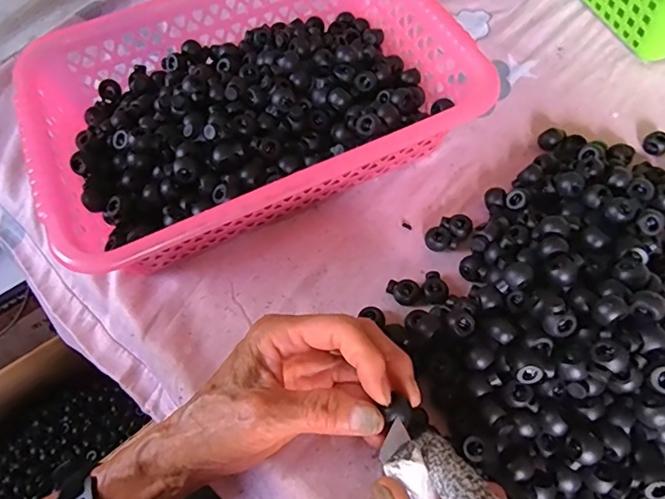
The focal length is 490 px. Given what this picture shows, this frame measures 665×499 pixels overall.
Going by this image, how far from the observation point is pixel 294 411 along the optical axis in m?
0.236

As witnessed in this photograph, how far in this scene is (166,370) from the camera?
0.318 m

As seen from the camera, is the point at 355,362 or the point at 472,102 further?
the point at 472,102

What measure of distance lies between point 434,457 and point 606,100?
340mm

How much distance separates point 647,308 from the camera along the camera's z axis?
0.278m

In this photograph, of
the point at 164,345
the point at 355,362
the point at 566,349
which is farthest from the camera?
the point at 164,345

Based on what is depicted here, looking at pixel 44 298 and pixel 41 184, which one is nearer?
pixel 41 184

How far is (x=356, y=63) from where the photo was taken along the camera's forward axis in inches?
15.05

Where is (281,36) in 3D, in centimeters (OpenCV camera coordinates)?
(-4.2, -17.1, 39.3)

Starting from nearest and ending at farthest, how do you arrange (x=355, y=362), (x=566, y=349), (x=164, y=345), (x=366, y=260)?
1. (x=355, y=362)
2. (x=566, y=349)
3. (x=164, y=345)
4. (x=366, y=260)

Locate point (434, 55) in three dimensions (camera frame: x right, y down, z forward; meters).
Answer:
(0.075, -0.146, 0.375)

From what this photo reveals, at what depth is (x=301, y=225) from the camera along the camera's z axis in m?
0.369

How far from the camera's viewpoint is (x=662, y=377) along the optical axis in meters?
0.268

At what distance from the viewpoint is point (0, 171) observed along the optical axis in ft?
1.291

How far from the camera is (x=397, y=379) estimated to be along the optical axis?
0.834ft

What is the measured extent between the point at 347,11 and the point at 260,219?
225mm

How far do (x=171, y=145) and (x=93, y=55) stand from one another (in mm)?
118

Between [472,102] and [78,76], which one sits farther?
[78,76]

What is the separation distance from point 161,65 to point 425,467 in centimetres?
35.9

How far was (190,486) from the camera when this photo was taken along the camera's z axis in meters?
0.279

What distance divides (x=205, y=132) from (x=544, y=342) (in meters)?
0.249

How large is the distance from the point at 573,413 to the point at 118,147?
33.5 cm

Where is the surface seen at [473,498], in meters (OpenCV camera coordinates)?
(0.059, 0.106, 0.213)
